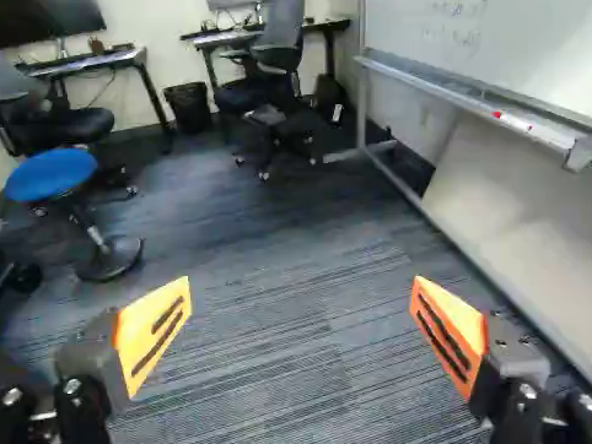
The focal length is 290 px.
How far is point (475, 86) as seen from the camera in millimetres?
950

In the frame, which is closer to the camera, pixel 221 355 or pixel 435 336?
pixel 435 336

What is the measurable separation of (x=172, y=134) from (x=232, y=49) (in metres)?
0.96

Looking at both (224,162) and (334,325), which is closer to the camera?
(334,325)

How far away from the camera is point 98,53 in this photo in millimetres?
2371

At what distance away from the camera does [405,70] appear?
1.30m

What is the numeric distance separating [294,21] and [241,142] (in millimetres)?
1072

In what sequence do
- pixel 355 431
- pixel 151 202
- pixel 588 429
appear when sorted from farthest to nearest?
pixel 151 202
pixel 355 431
pixel 588 429

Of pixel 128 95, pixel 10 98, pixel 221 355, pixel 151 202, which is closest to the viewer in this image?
pixel 221 355

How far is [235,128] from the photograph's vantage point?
2780 mm

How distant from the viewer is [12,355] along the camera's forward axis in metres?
1.13

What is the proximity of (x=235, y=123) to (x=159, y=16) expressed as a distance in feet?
3.38

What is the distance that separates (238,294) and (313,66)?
2527 mm

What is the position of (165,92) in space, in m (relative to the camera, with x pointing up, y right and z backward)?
(1.153, -1.165, -2.573)

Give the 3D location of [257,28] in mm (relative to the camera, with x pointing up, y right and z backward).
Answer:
(1631, -328, -2433)

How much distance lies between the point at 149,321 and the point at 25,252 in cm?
209.3

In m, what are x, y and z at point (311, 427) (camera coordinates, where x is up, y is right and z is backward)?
(-0.614, 0.045, -0.872)

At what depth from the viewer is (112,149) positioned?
271.0 centimetres

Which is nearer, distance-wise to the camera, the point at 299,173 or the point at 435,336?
the point at 435,336

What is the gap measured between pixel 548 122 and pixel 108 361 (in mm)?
1019

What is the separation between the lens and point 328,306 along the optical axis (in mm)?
1185

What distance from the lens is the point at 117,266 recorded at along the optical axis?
1.36 meters

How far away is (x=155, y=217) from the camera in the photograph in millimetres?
1777
